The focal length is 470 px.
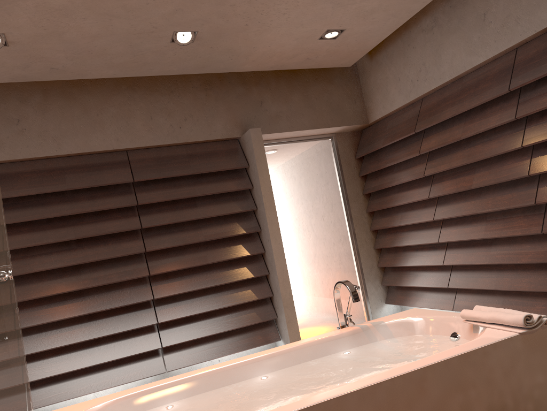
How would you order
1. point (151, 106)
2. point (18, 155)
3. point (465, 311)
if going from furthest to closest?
point (151, 106) > point (18, 155) > point (465, 311)

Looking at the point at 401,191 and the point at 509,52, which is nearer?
the point at 509,52

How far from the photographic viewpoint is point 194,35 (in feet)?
10.6

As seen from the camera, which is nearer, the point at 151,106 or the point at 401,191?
the point at 151,106

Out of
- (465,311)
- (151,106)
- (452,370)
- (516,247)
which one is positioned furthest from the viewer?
(151,106)

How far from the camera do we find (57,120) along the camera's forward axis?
3.71 meters

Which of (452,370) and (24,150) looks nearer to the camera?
(452,370)

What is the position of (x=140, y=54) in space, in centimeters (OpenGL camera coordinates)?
(-94, 106, -335)

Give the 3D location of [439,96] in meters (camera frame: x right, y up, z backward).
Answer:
(1.35, 0.88, -3.86)

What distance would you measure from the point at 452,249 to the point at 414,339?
1.69 metres

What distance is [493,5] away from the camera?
321cm

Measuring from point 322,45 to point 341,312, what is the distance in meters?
2.21

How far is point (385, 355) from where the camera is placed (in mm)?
2228

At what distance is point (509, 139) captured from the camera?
10.5 ft

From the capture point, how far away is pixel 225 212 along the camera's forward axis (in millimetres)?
4014

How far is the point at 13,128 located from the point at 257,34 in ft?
6.48

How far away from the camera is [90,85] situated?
12.6 feet

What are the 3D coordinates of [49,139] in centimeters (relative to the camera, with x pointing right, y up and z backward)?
(-173, 51, -367)

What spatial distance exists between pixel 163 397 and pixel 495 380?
1387mm

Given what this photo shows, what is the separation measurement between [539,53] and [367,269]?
2540 millimetres

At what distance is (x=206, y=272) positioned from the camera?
3.95 metres

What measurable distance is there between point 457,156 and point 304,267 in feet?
5.76

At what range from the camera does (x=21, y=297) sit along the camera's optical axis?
3.40 meters
